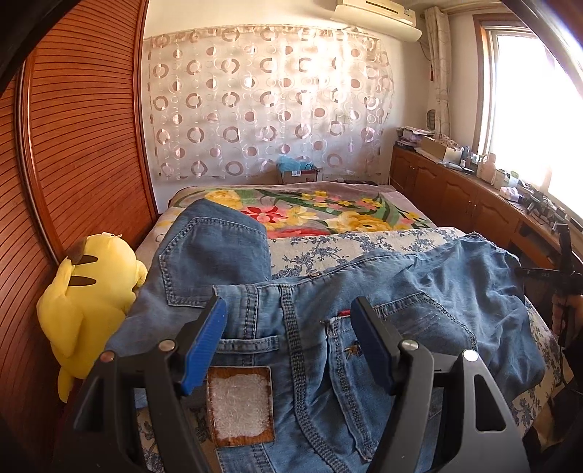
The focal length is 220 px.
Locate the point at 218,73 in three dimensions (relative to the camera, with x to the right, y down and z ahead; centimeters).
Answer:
(-59.7, -140.3, 140.3)

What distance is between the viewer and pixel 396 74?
155.1 cm

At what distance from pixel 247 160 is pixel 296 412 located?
199.0cm

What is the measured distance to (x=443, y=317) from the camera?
0.642 feet

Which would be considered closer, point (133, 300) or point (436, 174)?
point (133, 300)

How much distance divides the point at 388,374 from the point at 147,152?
225.4 cm

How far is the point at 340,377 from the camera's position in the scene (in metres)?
0.172

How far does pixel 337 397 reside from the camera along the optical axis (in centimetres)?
15.8

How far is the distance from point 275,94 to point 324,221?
4.319 ft

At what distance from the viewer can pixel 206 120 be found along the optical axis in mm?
1623

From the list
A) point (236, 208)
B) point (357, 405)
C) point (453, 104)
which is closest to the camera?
point (357, 405)

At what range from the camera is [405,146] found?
1.857 metres

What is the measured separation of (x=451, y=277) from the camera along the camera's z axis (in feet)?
0.922

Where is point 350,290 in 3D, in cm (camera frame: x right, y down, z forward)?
(5.7, 4.6, 20.3)

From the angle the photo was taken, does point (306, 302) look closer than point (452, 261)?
Yes

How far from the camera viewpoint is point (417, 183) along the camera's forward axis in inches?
69.11

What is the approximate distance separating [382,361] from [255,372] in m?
0.124

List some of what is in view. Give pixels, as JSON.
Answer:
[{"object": "yellow plush toy", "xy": [91, 291]}]
